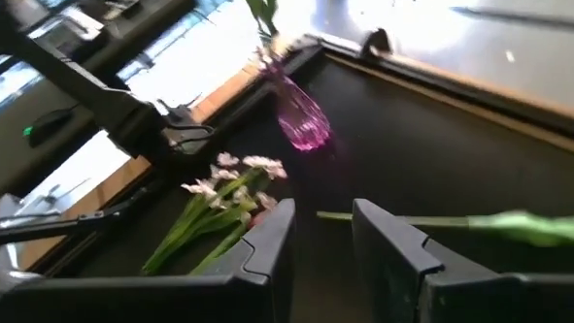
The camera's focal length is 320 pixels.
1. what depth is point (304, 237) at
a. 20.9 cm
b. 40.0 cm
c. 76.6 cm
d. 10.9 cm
b. 40.0 cm
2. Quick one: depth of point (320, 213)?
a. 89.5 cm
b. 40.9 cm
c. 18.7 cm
b. 40.9 cm
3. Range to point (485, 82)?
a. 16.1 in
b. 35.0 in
a. 16.1 in
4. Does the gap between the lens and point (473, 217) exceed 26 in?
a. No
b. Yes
a. No
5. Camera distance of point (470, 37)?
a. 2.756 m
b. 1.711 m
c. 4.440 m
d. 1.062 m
b. 1.711 m
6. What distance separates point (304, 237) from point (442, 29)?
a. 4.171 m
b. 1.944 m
b. 1.944 m
